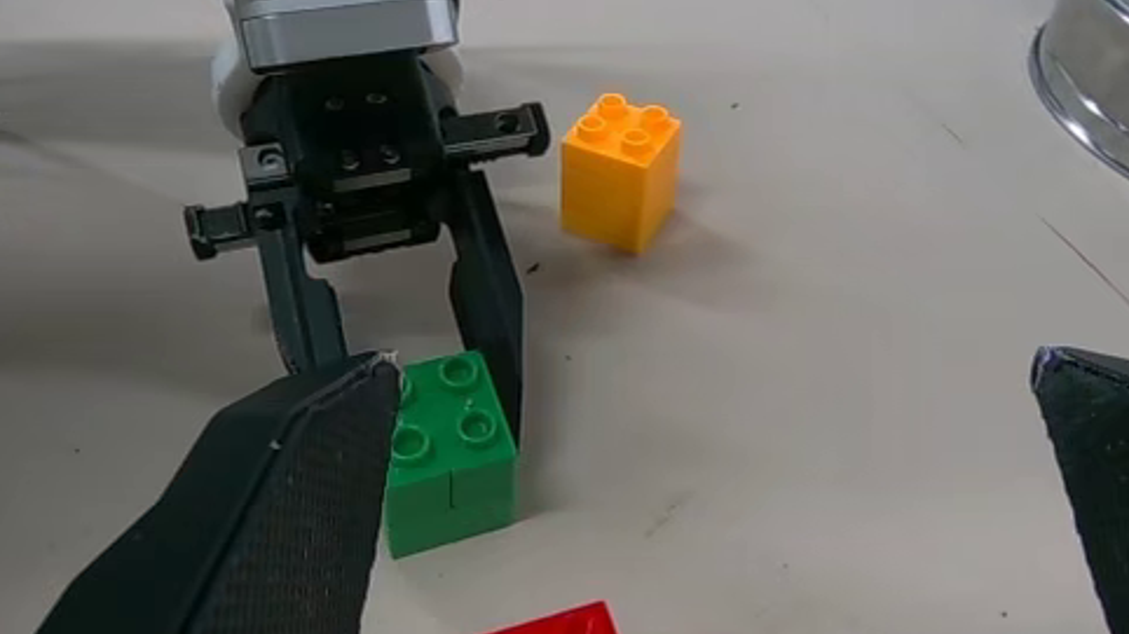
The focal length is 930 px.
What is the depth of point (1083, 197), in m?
0.354
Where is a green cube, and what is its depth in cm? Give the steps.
Location: (450, 480)
Endpoints: (449, 356), (449, 541)
Size in the image = 541 - 356 = 185 px
True size ≈ 4.4 cm
Depth = focal length · true size / size in the image = 930 · 4.4 / 185 = 22.1 cm
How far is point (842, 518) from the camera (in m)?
0.235
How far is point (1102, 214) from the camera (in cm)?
34.6
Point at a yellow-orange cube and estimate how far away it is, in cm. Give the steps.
Location: (619, 169)
Endpoints: (611, 244), (626, 100)
Size in the image = √((626 - 611)² + (244 - 100)²) = 145 px
True size ≈ 4.7 cm
Depth = focal length · true size / size in the image = 930 · 4.7 / 145 = 30.1 cm
